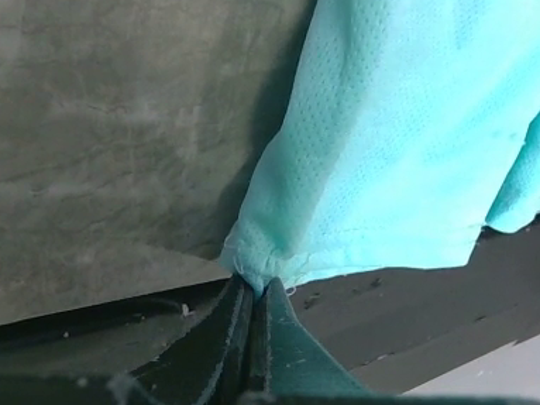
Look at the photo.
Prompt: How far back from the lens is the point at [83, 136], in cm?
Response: Somewhere near 10.4 centimeters.

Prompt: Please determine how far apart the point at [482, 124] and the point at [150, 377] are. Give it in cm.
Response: approx 12.2 centimeters

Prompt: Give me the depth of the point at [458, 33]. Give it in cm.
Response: I'd estimate 13.3 centimeters.

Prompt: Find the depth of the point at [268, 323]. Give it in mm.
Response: Its depth is about 103 millimeters.

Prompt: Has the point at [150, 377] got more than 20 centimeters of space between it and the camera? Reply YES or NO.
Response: NO

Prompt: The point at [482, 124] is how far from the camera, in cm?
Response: That's 15.9 centimeters.

